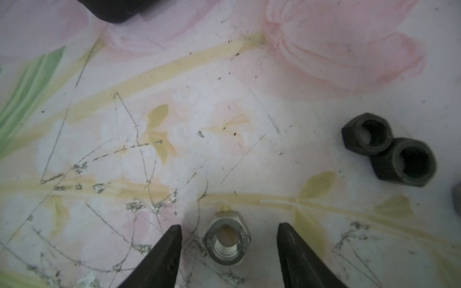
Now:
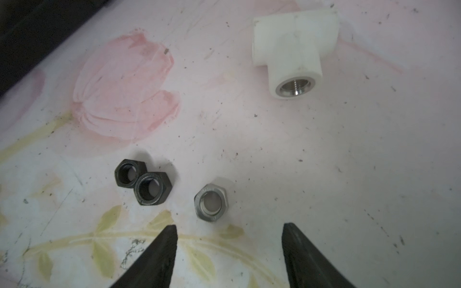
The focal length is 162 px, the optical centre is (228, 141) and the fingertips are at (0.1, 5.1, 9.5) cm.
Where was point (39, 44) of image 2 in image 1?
out of view
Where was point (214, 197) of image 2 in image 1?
out of view
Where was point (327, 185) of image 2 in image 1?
out of view
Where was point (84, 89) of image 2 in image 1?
[282, 7]
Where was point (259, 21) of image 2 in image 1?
out of view
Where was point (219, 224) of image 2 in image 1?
out of view
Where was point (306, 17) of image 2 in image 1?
out of view
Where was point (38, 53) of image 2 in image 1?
out of view
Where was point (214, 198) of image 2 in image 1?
out of view
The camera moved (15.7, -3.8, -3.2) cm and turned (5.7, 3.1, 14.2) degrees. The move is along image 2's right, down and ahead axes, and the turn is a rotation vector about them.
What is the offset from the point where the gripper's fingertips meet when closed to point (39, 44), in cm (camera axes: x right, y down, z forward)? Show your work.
Match in image 1: out of view, so can't triangulate
Estimated depth: about 16.1 cm
Right of the camera: about -18.9 cm
Down from the camera: about -9.0 cm
Offset = (right, down, depth) - fingertips = (-18.9, -9.0, 16.1) - (0.1, 5.1, 9.5) = (-19.0, -14.1, 6.6) cm
Would closing now pinch that exact spot? no
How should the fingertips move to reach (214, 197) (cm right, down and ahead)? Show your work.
Match in image 1: out of view, so can't triangulate
Estimated depth: about 13.2 cm
Right of the camera: about -1.1 cm
Down from the camera: about 4.2 cm
Offset = (right, down, depth) - fingertips = (-1.1, 4.2, 13.2) - (0.1, 5.1, 9.5) = (-1.2, -0.9, 3.7) cm
Would closing now pinch that exact spot? no
